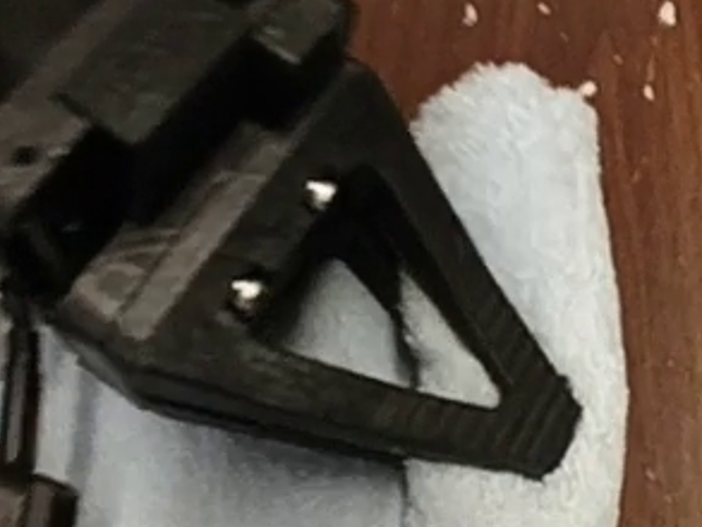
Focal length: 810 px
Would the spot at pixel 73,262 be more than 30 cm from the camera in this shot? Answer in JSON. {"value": false}
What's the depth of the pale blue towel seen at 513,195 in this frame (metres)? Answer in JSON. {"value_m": 0.161}
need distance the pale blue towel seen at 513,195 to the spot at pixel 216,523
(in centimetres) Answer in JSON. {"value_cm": 9.8}
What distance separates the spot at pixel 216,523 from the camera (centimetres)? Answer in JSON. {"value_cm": 17.5}
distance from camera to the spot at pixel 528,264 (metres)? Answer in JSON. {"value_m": 0.159}
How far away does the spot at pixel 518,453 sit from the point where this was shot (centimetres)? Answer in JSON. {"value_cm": 14.2}
